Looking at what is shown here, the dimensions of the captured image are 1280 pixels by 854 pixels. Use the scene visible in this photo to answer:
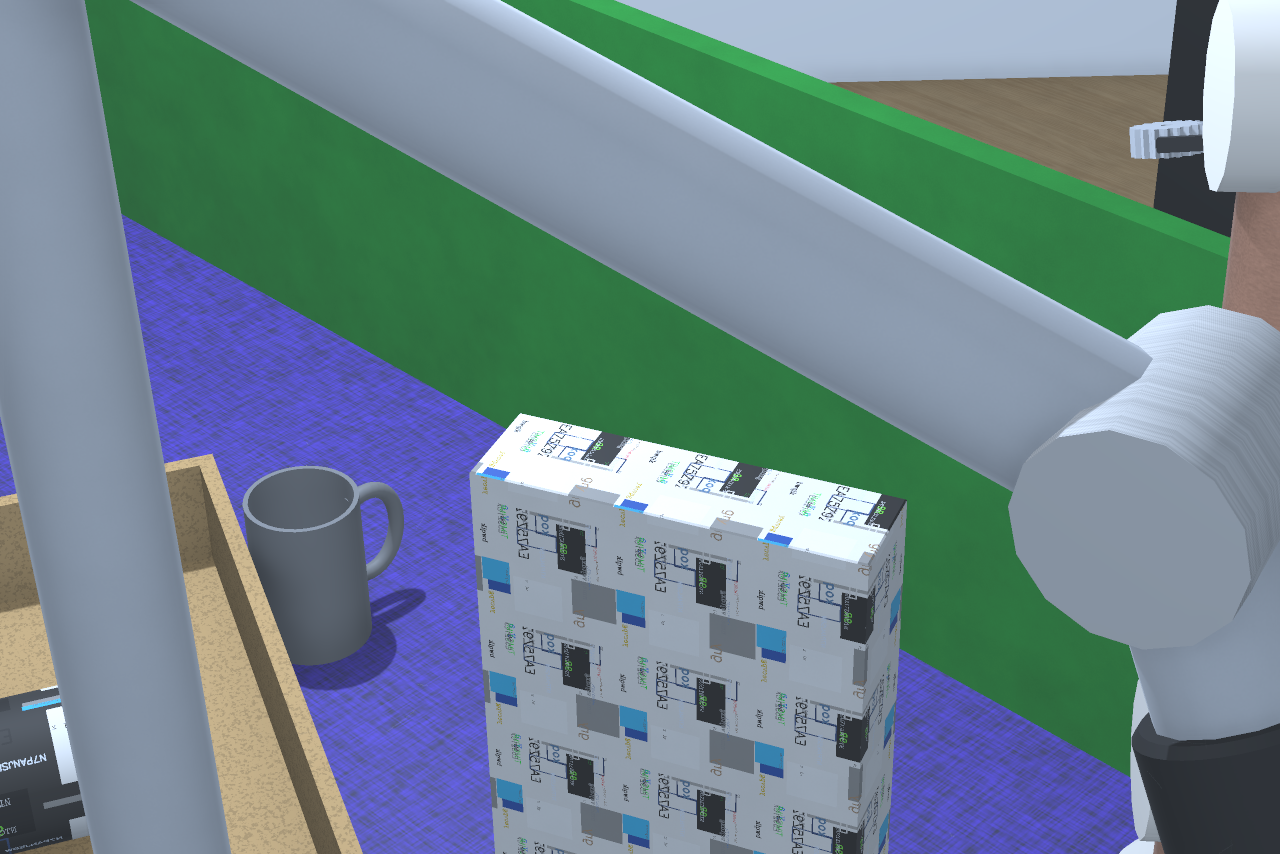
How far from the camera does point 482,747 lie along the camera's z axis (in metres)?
1.391

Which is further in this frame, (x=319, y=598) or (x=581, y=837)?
(x=319, y=598)

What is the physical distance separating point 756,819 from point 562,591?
14.7 centimetres

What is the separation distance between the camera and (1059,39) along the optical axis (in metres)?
3.805

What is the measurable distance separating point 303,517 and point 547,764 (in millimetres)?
350

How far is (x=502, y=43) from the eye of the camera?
0.691 meters

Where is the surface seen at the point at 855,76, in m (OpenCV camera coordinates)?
(0.344, -0.560, 3.833)

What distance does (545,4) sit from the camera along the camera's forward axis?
1595mm

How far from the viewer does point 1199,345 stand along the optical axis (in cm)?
67.3

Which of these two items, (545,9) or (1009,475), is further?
(545,9)

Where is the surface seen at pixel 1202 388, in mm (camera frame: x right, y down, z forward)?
(153, -10, 654)

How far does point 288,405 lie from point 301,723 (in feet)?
1.465

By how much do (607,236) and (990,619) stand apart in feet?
2.910

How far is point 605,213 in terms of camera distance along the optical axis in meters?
0.684

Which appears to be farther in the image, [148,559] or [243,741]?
[243,741]

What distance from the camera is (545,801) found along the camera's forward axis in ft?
3.942

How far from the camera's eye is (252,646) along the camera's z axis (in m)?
1.420

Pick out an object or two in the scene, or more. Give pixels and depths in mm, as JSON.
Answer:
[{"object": "gear", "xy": [1156, 130], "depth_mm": 1457}]
